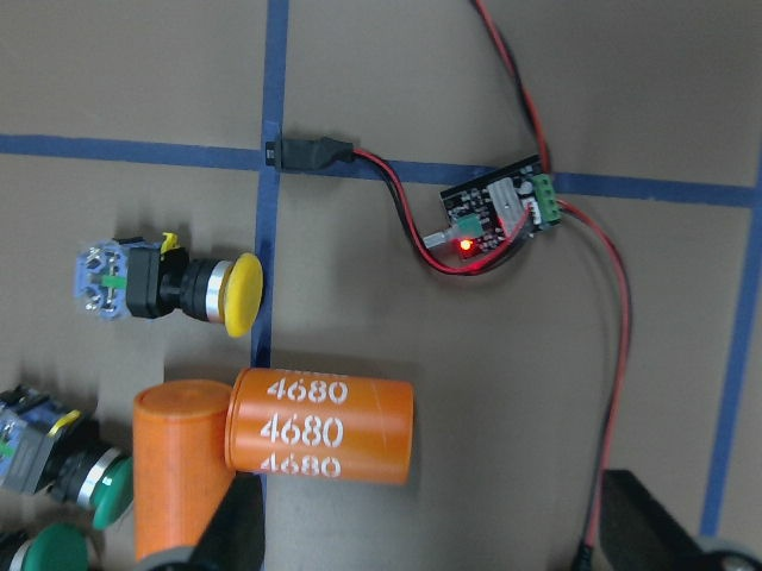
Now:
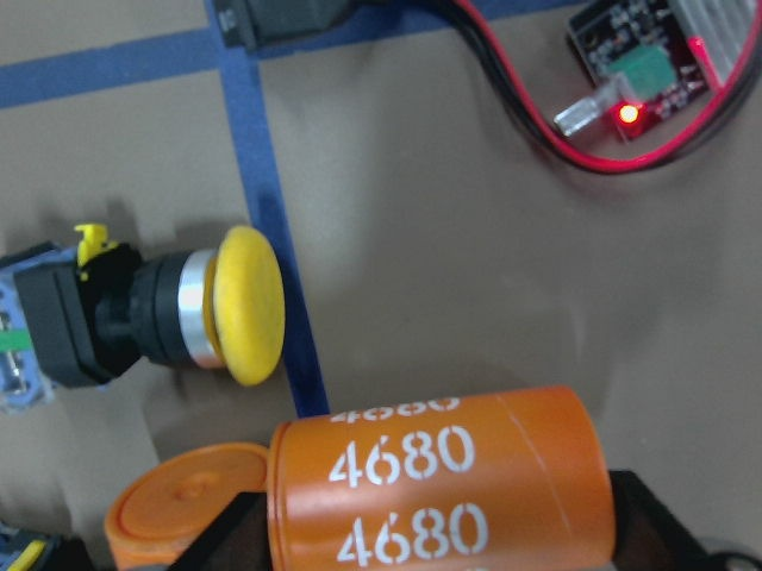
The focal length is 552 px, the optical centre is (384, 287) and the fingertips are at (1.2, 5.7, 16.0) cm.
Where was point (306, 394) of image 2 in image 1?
[259, 353]
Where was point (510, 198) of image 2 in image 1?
[396, 275]
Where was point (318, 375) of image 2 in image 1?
[271, 346]
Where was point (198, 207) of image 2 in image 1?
[228, 238]
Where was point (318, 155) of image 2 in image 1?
[300, 227]
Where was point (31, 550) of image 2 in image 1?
[72, 414]
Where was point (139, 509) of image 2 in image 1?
[153, 398]
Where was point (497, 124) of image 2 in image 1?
[397, 234]
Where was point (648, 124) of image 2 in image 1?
[475, 252]
